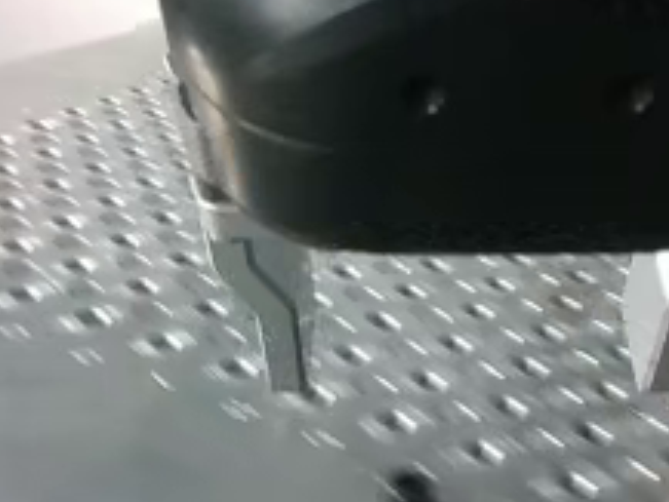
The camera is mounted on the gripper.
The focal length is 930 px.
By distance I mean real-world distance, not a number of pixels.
### How far off is the spot at pixel [442, 466] from the spot at pixel [217, 303]?
8.3 cm

### How far is the spot at pixel [442, 466] from where the picture was taken?
18.9 cm

### I want to know how far the spot at pixel [7, 100] is from the spot at pixel [146, 158].
7.5 cm

### Is the spot at pixel [137, 306] at a shallower depth than the spot at pixel [7, 100]? Yes or no?
yes

### Let me know the depth of the spot at pixel [168, 232].
28.2 cm

### Does the spot at pixel [63, 133] appear closer to the camera than the spot at pixel [217, 303] in this picture? Yes or no?
no

